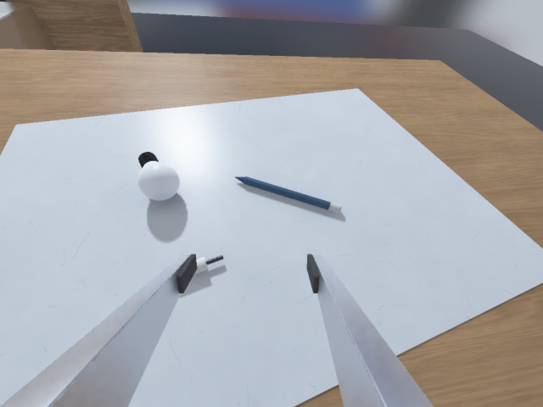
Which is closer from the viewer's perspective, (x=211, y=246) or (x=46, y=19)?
(x=211, y=246)

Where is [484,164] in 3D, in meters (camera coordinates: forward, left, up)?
(0.300, -0.277, 0.050)

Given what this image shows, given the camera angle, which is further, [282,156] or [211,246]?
[282,156]

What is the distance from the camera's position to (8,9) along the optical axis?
1.005 m

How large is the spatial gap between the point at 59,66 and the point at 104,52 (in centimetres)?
7.9

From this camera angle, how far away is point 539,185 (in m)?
0.283

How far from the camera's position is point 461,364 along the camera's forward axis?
0.523 ft

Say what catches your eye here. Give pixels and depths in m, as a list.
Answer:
- bulb (157, 178): 0.200 m
- pen (290, 194): 0.233 m

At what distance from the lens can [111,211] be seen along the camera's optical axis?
213mm

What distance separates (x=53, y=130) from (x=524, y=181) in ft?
1.906

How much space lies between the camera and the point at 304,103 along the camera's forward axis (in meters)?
0.362

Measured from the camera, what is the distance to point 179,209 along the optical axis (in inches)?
8.67

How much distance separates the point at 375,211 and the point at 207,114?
253 millimetres

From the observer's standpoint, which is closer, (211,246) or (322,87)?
(211,246)

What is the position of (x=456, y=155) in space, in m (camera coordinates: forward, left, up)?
(0.308, -0.247, 0.064)

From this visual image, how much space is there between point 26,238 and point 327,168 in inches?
11.41

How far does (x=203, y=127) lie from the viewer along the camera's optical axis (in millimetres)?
303

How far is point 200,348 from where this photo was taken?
6.01 inches
